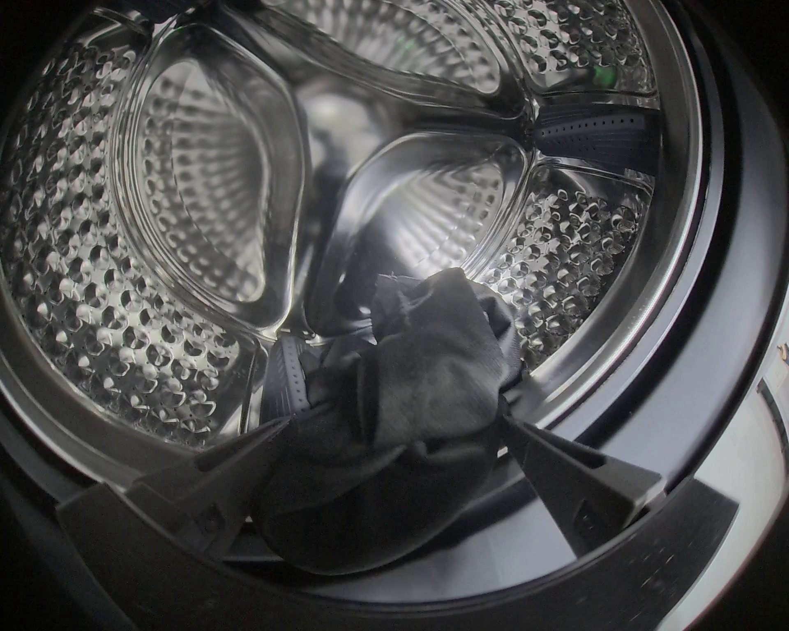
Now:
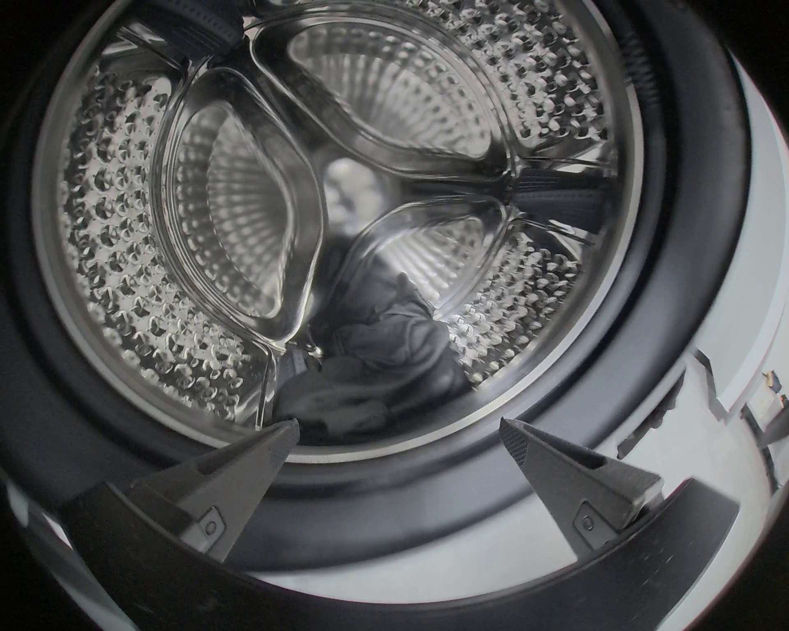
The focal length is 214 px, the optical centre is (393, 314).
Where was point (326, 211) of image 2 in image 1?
[308, 151]
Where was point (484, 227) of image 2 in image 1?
[503, 176]
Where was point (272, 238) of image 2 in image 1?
[248, 201]
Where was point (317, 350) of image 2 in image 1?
[316, 337]
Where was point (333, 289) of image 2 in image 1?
[325, 255]
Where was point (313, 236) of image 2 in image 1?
[295, 187]
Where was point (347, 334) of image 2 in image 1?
[347, 312]
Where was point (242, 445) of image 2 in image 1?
on the gripper
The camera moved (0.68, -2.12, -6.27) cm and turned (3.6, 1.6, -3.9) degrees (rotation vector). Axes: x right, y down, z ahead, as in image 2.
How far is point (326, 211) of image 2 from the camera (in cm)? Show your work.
In image 1: (308, 151)
Lens distortion: too large to triangulate
Depth by eye ~ 23.1 cm
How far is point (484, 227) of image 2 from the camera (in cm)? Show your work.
In image 1: (503, 176)
Lens distortion: too large to triangulate
Depth by eye ~ 31.3 cm
